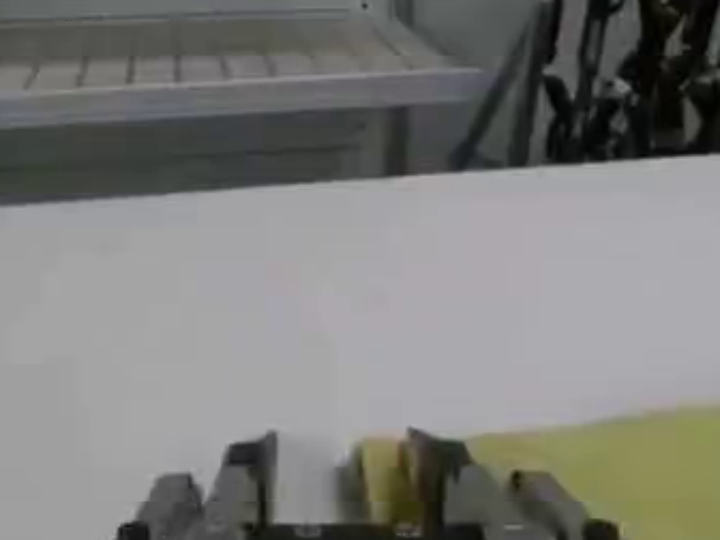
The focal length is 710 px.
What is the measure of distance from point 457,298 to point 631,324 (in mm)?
73

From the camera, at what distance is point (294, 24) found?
3.480ft

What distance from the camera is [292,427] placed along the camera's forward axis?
244 millimetres

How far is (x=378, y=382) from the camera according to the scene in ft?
0.878

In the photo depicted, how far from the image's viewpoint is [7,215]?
37.7 centimetres

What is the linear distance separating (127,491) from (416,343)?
0.128 metres

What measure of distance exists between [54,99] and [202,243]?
50.8cm

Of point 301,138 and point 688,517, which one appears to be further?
point 301,138

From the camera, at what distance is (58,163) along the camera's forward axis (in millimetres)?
1123

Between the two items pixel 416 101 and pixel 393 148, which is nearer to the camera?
pixel 416 101

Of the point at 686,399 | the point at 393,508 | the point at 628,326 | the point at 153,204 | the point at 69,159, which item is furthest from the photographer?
the point at 69,159

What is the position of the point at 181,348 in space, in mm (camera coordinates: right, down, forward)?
(-73, 31, 280)

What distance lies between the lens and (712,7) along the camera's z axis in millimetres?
1060

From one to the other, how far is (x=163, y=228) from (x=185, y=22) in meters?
0.783

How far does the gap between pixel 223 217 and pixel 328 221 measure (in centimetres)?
5.7

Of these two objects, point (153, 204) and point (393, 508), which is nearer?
point (393, 508)

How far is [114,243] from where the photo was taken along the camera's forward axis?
0.352m

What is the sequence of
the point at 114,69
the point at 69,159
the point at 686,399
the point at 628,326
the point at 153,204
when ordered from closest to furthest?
the point at 686,399 < the point at 628,326 < the point at 153,204 < the point at 114,69 < the point at 69,159

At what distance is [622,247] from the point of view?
14.62 inches

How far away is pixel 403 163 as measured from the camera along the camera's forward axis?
124.6 centimetres

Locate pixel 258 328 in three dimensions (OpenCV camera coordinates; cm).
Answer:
(-4.3, 2.5, 29.4)

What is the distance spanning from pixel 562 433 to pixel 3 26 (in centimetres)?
105.2

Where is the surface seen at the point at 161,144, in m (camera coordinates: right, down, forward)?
(-0.330, -0.207, 1.153)
